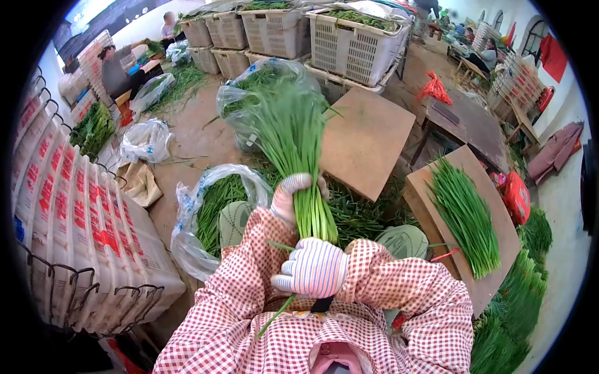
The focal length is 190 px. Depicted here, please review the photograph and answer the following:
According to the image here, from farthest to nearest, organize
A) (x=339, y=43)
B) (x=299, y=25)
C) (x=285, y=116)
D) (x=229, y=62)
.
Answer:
(x=229, y=62), (x=299, y=25), (x=339, y=43), (x=285, y=116)

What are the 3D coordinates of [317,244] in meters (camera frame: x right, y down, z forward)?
(0.019, 0.083, 0.275)

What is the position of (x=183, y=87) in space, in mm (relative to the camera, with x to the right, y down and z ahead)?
(-1324, -1101, 1584)

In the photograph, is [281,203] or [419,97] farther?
[419,97]

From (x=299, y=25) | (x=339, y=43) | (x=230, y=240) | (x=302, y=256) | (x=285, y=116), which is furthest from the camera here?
(x=299, y=25)

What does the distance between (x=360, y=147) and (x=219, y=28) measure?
1.488 metres

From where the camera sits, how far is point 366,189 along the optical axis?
600mm

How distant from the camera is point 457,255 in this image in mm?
445

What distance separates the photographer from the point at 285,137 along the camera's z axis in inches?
13.74

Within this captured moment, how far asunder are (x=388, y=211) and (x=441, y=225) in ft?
1.447

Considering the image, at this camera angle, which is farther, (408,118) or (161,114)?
(161,114)

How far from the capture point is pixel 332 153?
2.146ft

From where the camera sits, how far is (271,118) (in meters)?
0.368

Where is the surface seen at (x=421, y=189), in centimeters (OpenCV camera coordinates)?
(38.0, 0.5, 54.4)

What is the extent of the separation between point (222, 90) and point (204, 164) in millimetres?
513

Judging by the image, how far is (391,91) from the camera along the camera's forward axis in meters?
1.410

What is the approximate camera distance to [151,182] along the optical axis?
3.213ft

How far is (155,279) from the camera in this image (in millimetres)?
509

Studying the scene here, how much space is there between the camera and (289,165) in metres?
0.337

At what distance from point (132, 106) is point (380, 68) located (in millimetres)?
2703

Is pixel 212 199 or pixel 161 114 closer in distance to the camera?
pixel 212 199

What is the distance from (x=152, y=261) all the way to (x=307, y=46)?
1.473m

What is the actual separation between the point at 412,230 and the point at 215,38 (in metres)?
1.870
